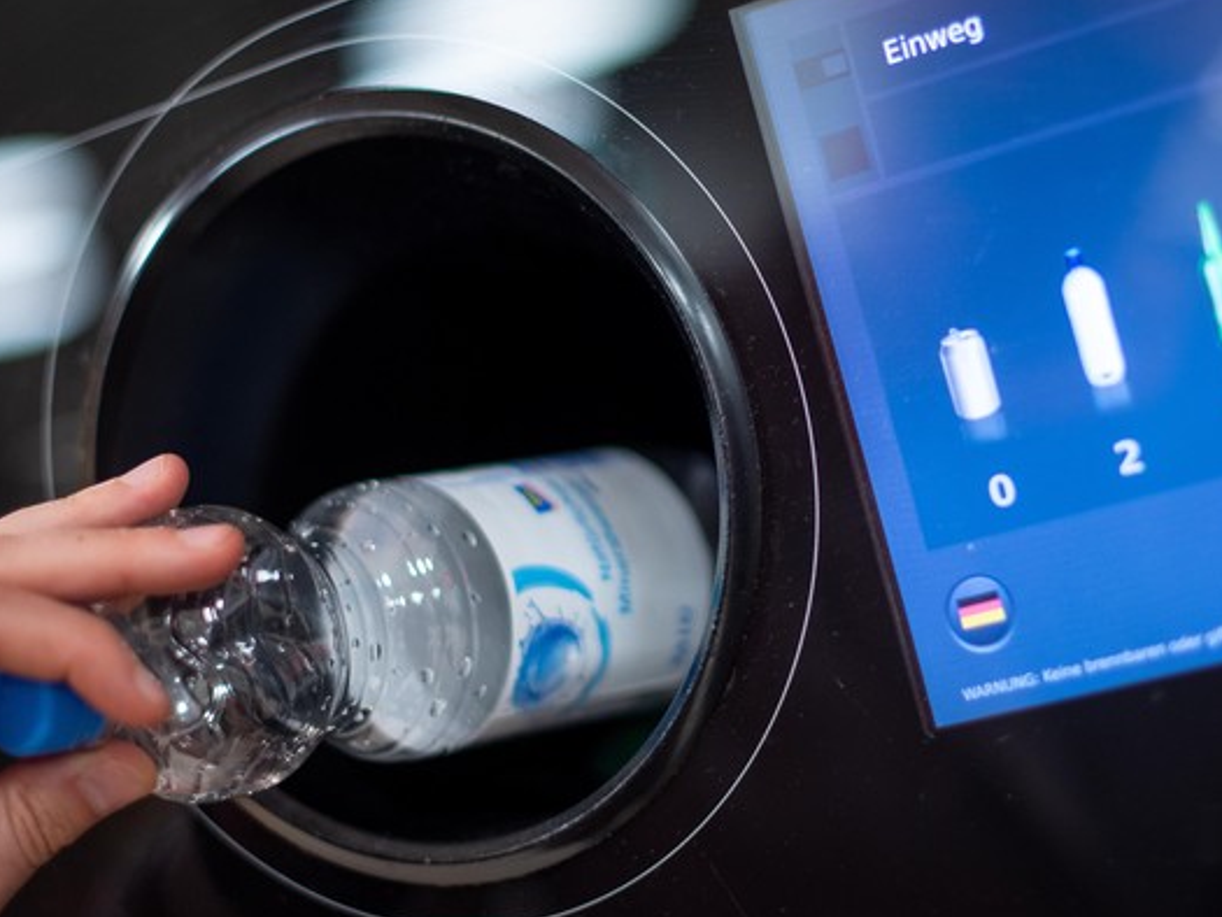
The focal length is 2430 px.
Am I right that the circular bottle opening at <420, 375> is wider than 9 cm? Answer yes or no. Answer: Yes
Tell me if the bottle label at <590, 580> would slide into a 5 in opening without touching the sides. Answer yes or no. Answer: Yes
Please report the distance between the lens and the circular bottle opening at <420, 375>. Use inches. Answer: 26.0
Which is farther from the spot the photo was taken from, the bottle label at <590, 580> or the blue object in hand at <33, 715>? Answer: bottle label
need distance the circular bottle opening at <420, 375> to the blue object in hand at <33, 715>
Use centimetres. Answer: 18.9
